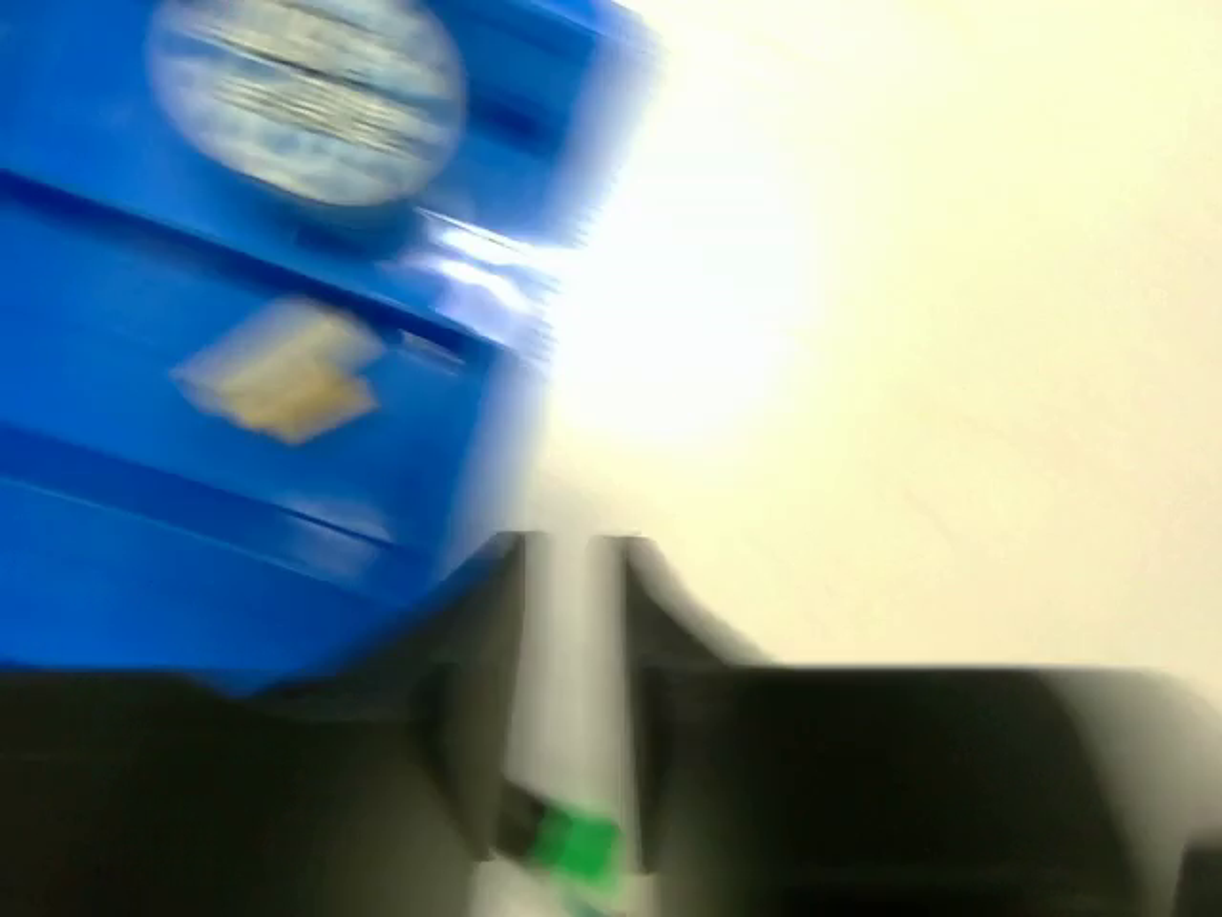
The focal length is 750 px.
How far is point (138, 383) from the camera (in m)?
0.260
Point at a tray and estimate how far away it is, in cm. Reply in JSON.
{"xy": [174, 497], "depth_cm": 26.7}
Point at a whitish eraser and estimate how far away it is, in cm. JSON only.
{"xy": [289, 373], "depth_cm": 25.2}
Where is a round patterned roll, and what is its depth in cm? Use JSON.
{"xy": [308, 86], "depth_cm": 19.3}
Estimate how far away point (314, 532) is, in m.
0.275
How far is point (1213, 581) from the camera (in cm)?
33.8
